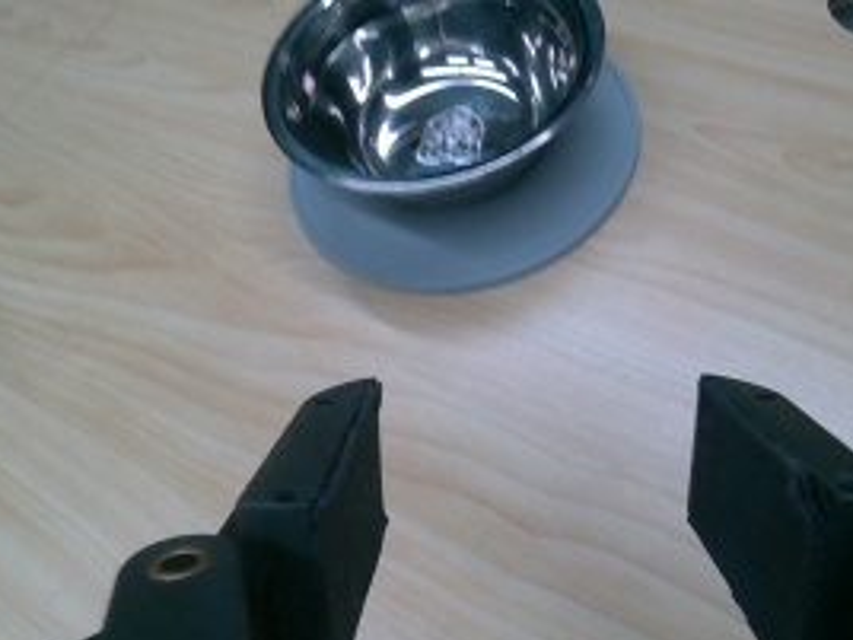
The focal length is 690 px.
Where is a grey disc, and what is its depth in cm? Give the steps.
Position in the image: (472, 246)
Edge pixels: (321, 250), (638, 143)
Size in the image = sqrt((638 - 321)^2 + (250 - 143)^2) = 335 px
True size ≈ 14.3 cm
Depth = focal length * true size / size in the image = 690 * 14.3 / 335 = 29.5 cm
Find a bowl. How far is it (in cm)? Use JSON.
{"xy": [424, 90], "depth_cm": 32.0}
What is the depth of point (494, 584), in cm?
23.1
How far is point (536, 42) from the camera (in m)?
0.302
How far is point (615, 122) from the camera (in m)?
0.302
